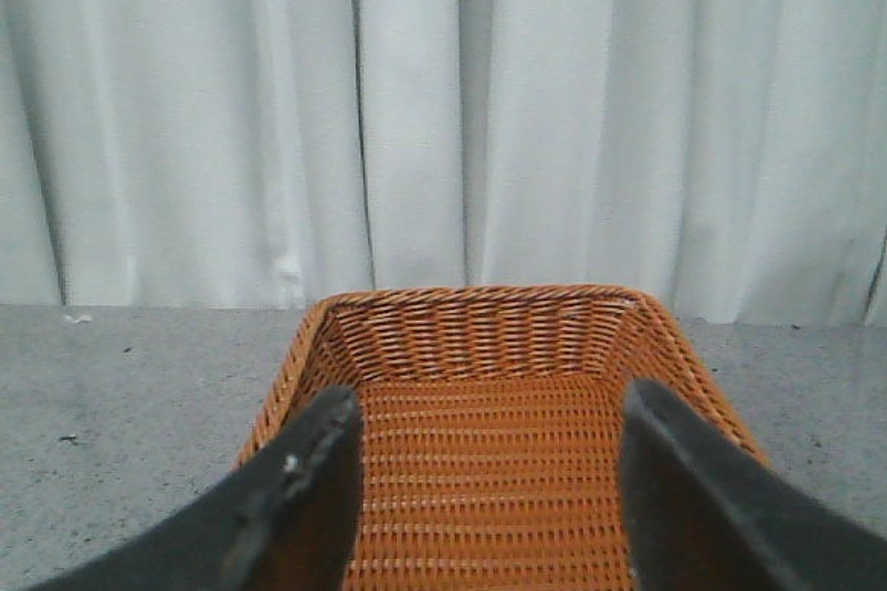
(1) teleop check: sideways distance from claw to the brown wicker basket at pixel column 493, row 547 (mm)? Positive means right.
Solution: 5
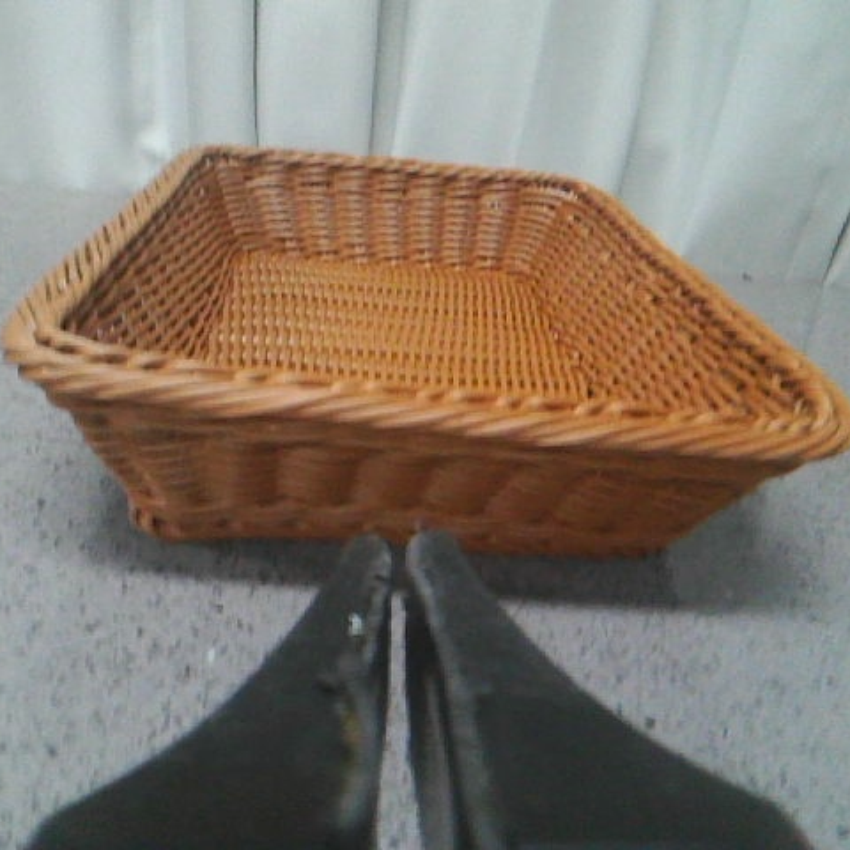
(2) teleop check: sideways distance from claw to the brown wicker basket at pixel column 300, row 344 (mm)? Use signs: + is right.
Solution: -40
